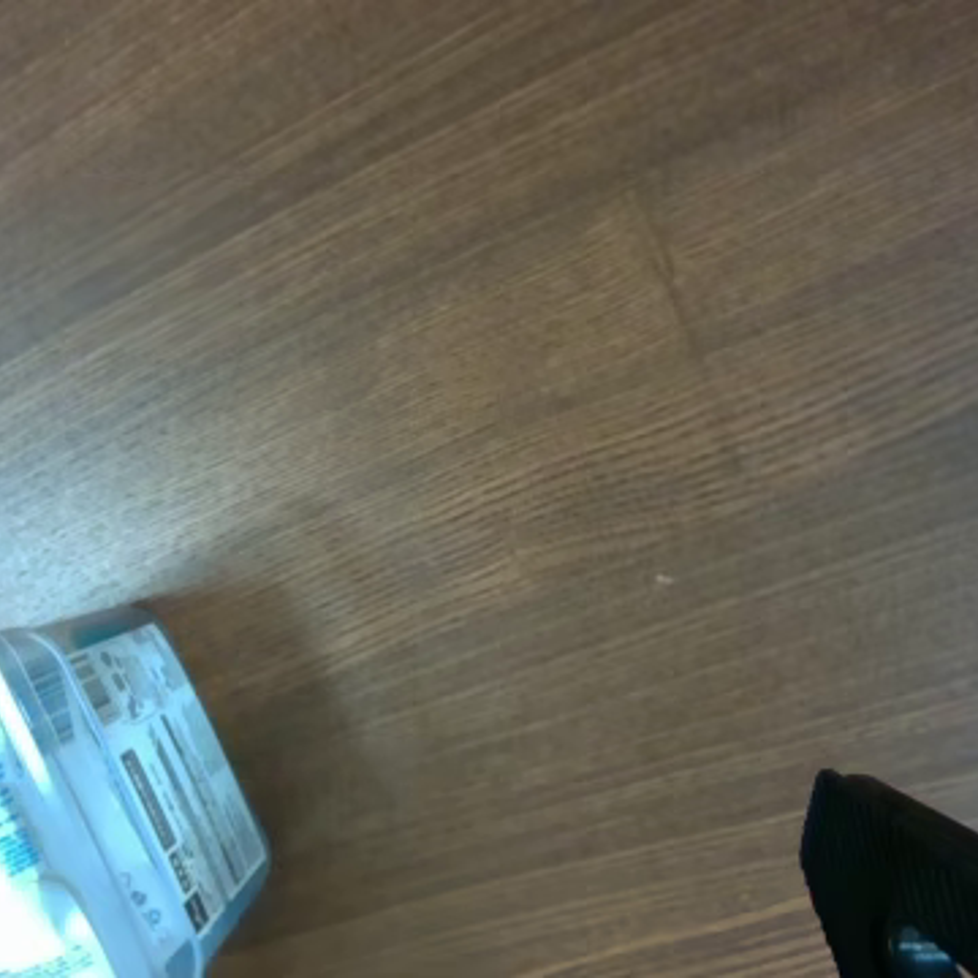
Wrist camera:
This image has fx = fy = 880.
Q1. Does pointing the jaws straight at the container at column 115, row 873 require an upward or a downward shift in the gripper camera image?
A1. Shift down.

Q2. depth from camera for the container
Use m.
A2. I'd say 0.233 m.

Q3. Looking at the image, does the container sit to the right of the end effector? Write 1 for yes and 0 for no.
A3. 0

